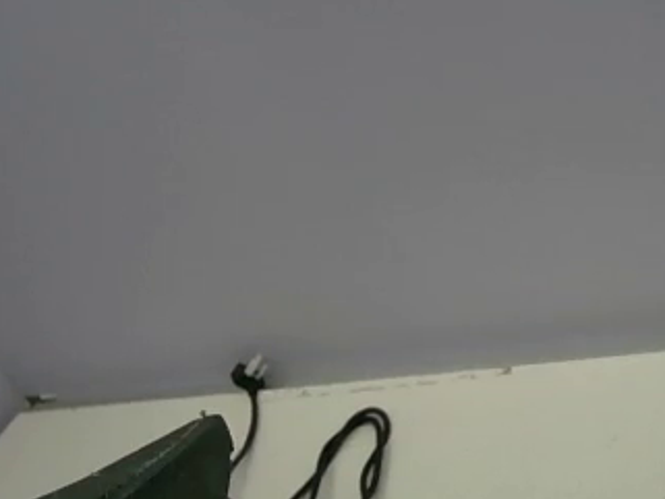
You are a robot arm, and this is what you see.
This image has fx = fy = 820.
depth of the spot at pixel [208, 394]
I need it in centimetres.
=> It's roughly 98.5 cm from the lens.
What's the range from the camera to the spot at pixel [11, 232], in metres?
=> Looks like 0.983 m.
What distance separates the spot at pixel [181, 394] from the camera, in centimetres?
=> I'd estimate 103.1 cm.
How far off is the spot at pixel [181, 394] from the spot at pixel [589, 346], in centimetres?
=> I'd say 50.5 cm.
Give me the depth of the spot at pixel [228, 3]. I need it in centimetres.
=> The spot at pixel [228, 3] sits about 74.3 cm away.
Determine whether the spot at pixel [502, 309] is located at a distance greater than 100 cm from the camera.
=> No.
